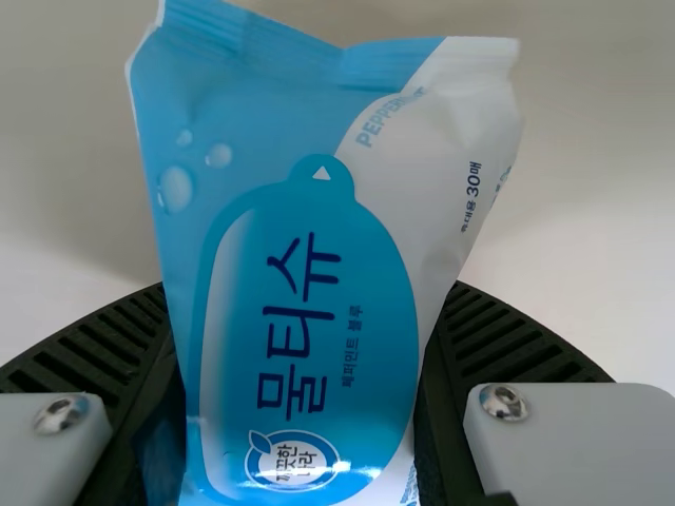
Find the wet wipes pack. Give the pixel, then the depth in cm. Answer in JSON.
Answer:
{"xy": [286, 211], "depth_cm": 7.7}

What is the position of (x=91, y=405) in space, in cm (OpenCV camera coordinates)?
(-3.9, 2.5, 6.5)

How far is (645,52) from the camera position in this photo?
0.139 metres

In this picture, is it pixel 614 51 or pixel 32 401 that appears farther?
pixel 614 51

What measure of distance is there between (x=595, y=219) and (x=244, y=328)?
0.142 m

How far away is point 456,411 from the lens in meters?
0.073

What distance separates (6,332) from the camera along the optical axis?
0.123 metres

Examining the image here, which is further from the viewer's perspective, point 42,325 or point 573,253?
point 573,253

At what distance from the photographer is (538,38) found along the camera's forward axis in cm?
12.9

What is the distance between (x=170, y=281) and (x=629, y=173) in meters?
0.163

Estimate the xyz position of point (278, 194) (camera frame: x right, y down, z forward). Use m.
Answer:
(-0.011, -0.010, 0.076)

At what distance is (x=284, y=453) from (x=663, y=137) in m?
0.169

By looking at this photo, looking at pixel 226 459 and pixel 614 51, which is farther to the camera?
pixel 614 51

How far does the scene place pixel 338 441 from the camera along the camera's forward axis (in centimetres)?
8.5

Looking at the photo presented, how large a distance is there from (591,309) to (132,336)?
17.3 cm

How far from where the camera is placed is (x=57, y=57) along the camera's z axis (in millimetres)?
103

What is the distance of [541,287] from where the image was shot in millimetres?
162

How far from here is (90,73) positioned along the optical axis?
10.6 centimetres
